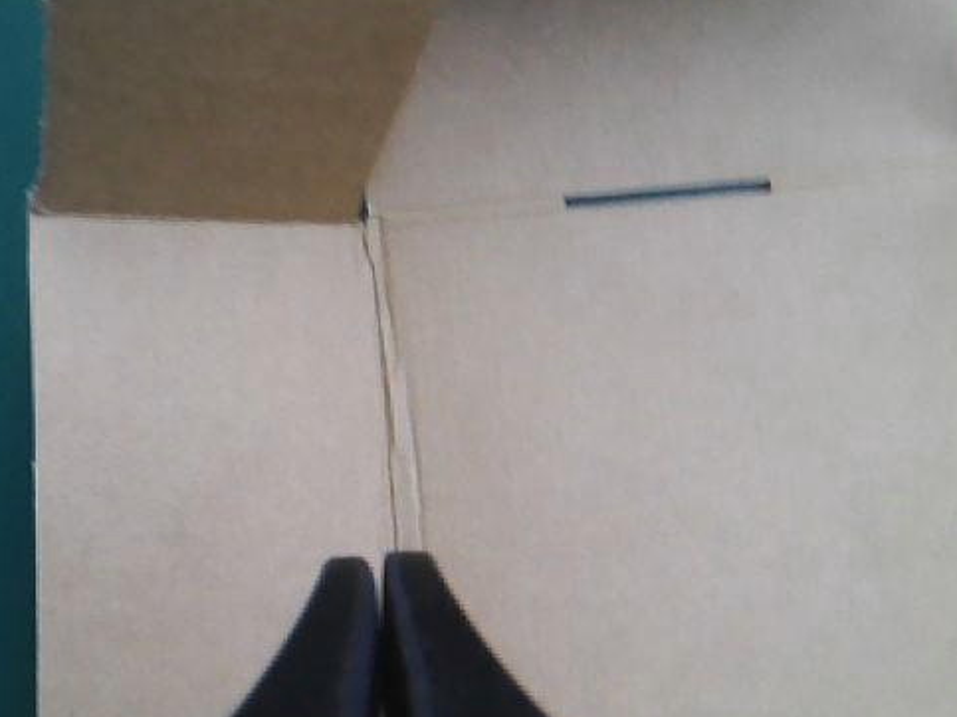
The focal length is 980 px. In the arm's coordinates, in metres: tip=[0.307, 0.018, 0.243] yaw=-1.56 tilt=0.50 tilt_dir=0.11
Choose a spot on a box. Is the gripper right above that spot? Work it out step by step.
Box: at (644, 349)
Spot straight below the gripper: (404, 550)
Offset right in the picture ≈ 0.076 m
Offset up in the picture ≈ 0.059 m
Picture right, in the arm's axes = (cos(yaw), sin(yaw)) = (cos(-1.56), sin(-1.56)) = (0.011, -1.000)
Picture up, in the arm's axes = (-sin(yaw), cos(yaw)) = (1.000, 0.011)
Move = offset right × picture right + offset up × picture up = 0.076 × (0.011, -1.000) + 0.059 × (1.000, 0.011) = (0.060, -0.075) m
Goal = tip + move = (0.307, 0.018) + (0.060, -0.075) = (0.367, -0.057) m
Distance to move = √(0.060² + (-0.075)²) = 0.096 m
Lined up (within 0.02 m)? 0.096 ≥ 0.02, so no
